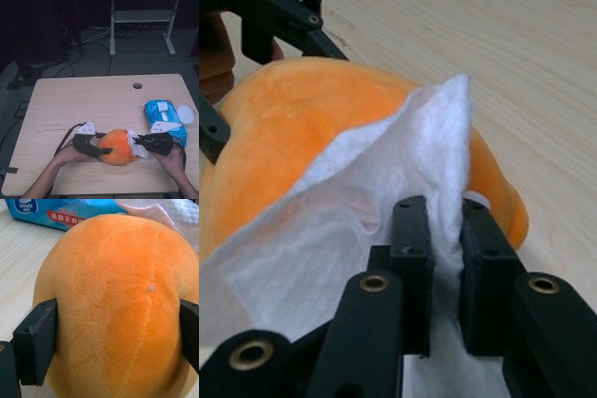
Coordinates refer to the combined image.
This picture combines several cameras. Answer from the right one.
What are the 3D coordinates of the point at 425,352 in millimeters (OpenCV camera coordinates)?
(6, 33, 77)

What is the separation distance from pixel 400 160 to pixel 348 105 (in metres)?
0.025

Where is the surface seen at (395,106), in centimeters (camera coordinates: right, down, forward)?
(-0.1, -3.2, 12.4)

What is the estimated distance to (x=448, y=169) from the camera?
103 mm

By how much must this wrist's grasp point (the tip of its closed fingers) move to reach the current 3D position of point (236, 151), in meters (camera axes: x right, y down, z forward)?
(-0.068, -0.024, 0.017)

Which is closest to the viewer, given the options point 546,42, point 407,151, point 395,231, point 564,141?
point 395,231

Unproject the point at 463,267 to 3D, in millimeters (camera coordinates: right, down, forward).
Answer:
(15, 16, 83)

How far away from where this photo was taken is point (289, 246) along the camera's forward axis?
102 mm

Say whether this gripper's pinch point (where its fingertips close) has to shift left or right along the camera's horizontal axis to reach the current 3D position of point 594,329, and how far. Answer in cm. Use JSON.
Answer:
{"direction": "right", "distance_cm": 2.1}

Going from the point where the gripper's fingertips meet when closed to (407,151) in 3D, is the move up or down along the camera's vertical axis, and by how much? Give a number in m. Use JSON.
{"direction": "up", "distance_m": 0.022}

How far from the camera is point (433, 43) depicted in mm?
346

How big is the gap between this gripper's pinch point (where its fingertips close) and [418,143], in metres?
0.026

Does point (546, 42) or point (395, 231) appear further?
point (546, 42)

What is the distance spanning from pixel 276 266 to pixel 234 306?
0.060ft

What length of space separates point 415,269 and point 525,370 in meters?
0.027

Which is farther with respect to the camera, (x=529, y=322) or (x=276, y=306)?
(x=276, y=306)

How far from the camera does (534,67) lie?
11.97 inches

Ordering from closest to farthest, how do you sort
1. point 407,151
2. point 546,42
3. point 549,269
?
1. point 407,151
2. point 549,269
3. point 546,42

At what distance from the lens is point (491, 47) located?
1.090ft

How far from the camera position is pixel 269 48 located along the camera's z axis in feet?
0.685

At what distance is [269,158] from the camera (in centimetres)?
11.8

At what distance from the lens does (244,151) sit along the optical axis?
0.127 m

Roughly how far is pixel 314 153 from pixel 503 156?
16.2cm

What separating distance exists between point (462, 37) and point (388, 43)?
0.234 ft

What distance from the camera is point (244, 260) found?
0.329 feet

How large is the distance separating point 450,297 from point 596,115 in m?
0.231

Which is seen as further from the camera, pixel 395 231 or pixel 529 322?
pixel 395 231
